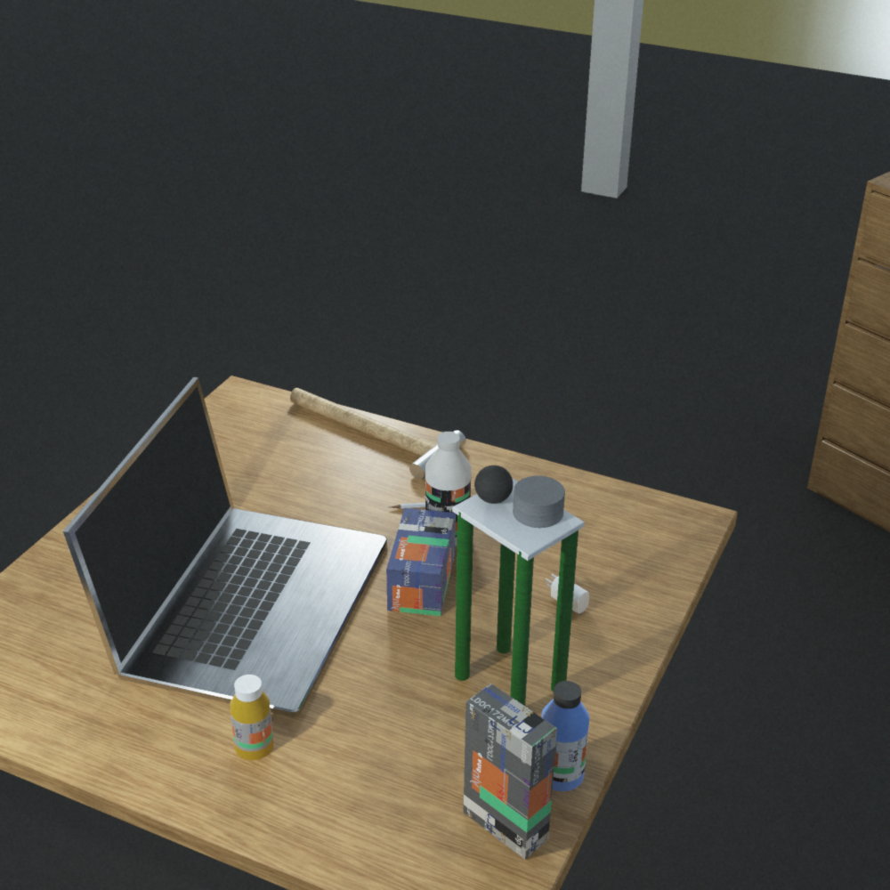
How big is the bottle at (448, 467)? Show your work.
Actual size ≈ 11.2 cm
Edges: (448, 432), (448, 512)
Size in the image = 512 − 432 = 80 px
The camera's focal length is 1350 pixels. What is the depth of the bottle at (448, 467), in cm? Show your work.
Distance = focal length × actual size ÷ size in the image = 1350 × 11.2 ÷ 80 = 189.0 cm
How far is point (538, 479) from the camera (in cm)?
152.2
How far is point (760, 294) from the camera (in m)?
4.051
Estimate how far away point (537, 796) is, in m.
1.401
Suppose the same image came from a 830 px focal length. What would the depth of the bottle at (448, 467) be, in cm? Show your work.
Distance = focal length × actual size ÷ size in the image = 830 × 11.2 ÷ 80 = 116.2 cm
